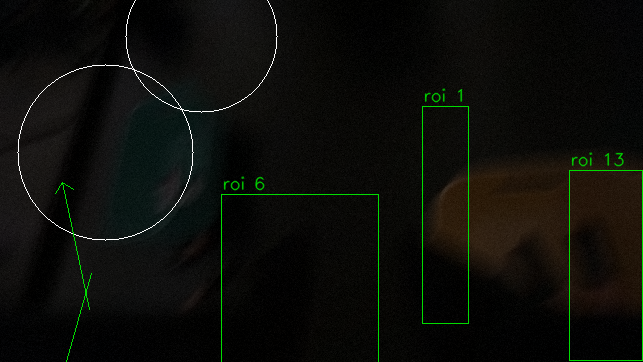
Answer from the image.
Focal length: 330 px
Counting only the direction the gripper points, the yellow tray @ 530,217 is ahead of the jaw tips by 9.4 centimetres.
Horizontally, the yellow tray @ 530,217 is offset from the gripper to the right.
